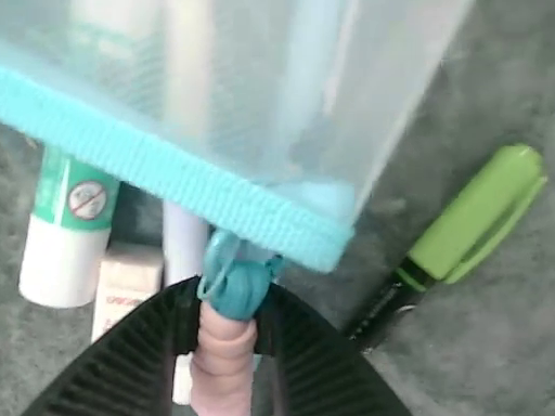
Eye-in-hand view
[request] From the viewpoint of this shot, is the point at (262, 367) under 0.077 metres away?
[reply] No
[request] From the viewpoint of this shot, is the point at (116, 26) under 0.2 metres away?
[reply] Yes
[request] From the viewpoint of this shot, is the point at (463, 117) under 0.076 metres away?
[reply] No
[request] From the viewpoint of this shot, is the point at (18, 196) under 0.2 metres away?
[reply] Yes
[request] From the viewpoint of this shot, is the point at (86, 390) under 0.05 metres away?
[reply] No
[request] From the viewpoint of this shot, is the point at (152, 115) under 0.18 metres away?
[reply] Yes
